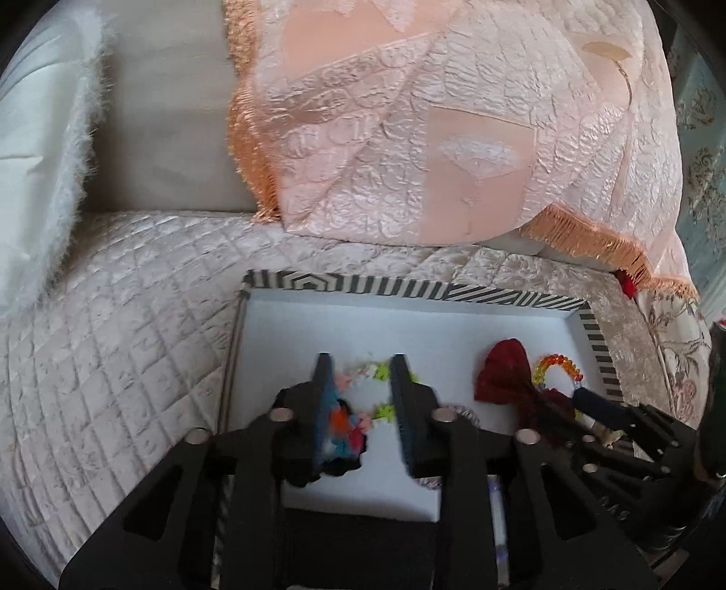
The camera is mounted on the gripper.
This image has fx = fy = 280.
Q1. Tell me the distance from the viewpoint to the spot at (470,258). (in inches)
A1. 11.4 inches

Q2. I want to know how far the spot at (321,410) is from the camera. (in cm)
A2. 8.4 centimeters

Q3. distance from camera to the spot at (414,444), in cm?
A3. 7.0 centimeters

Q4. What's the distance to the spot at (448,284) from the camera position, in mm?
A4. 202 millimeters

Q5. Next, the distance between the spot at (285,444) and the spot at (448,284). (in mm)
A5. 167 millimeters

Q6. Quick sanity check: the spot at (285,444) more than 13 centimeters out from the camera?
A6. no

